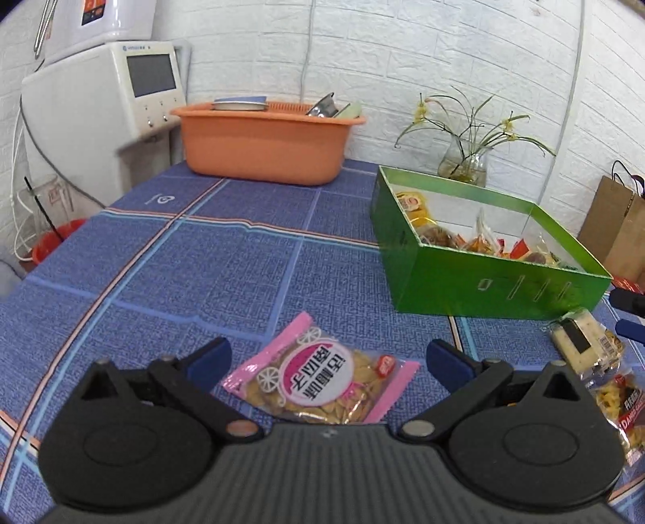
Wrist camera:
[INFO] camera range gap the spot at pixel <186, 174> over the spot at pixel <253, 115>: 96 millimetres
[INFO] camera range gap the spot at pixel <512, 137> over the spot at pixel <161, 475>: 435 millimetres
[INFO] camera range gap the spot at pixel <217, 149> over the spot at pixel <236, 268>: 148 millimetres
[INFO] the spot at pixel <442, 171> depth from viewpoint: 558 millimetres
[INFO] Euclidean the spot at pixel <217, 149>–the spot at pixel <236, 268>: 252 millimetres
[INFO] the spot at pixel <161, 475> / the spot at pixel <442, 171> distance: 623 millimetres
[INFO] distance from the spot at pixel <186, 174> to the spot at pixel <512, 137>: 614 millimetres
